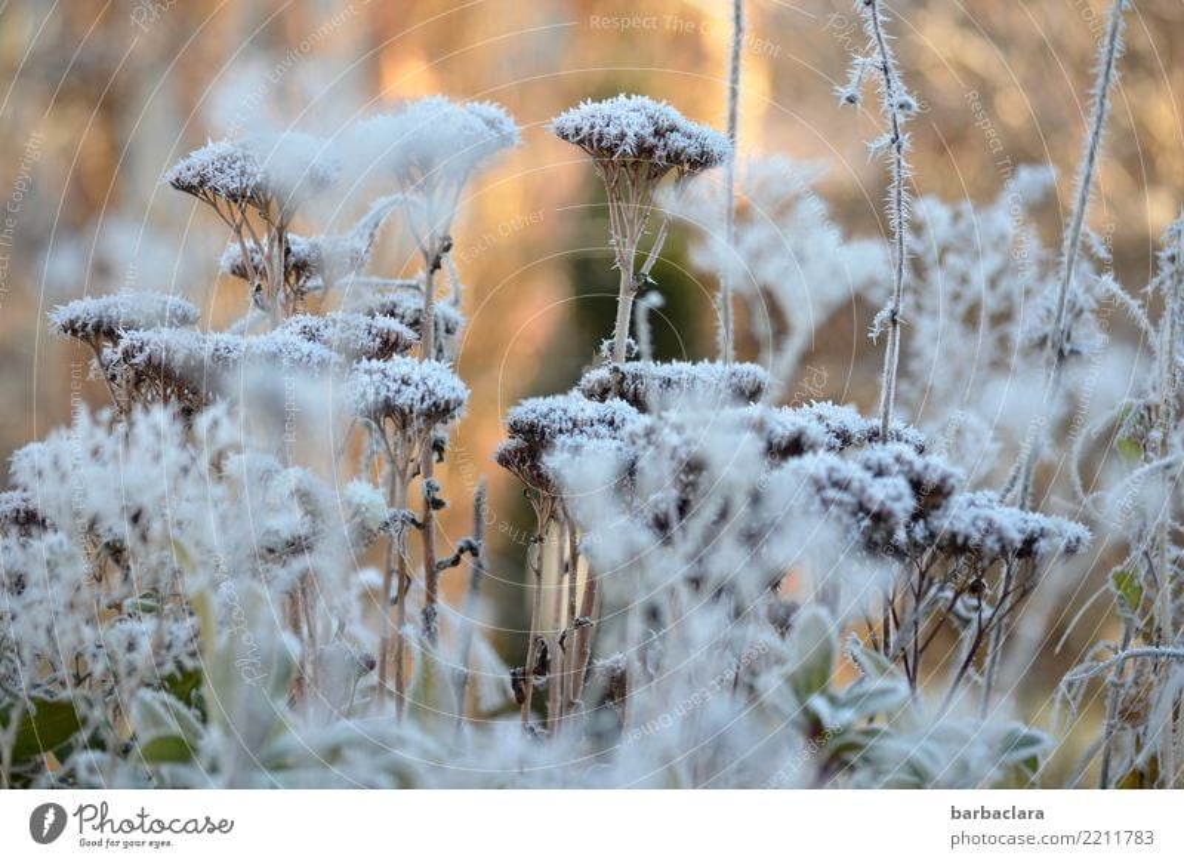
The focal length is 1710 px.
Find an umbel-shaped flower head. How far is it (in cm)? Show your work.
Pixel: (641, 137)
Opposite edges: (552, 120), (730, 153)
Apparent size = sqrt((730 - 552)^2 + (153 - 120)^2) = 181 px
Real size ≈ 7.5 cm
Depth = focal length * real size / apparent size = 1710 * 7.5 / 181 = 70.9 cm
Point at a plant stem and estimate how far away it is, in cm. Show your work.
Pixel: (428, 452)
Opposite edges: (431, 645), (440, 239)
Apparent size = sqrt((440 - 431)^2 + (645 - 239)^2) = 406 px
Real size ≈ 17.1 cm
Depth = focal length * real size / apparent size = 1710 * 17.1 / 406 = 72.0 cm
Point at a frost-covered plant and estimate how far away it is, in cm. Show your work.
Pixel: (637, 178)
Opposite edges: (622, 362), (640, 98)
Apparent size = sqrt((640 - 622)^2 + (362 - 98)^2) = 265 px
Real size ≈ 11.0 cm
Depth = focal length * real size / apparent size = 1710 * 11.0 / 265 = 71.0 cm
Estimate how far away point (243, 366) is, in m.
0.69
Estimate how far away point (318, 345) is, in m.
0.69
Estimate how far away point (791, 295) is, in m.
0.92
